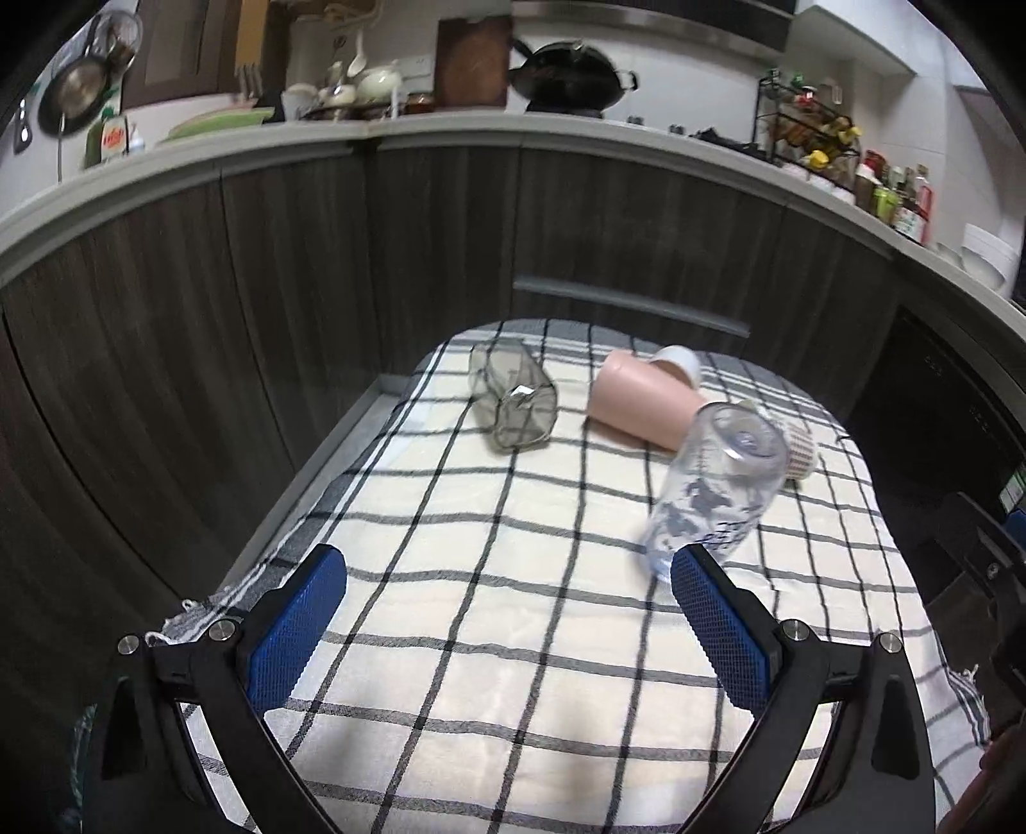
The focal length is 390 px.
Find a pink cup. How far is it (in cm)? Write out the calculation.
Location: (635, 398)
Endpoints: (628, 433), (661, 370)
Size in the image = sqrt((661 - 628)^2 + (433 - 370)^2) = 71 px
Real size: about 6.7 cm
Depth = focal length * real size / size in the image = 390 * 6.7 / 71 = 36.8 cm
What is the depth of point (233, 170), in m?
0.403
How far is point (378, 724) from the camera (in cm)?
16.6
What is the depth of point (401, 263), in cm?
91.3
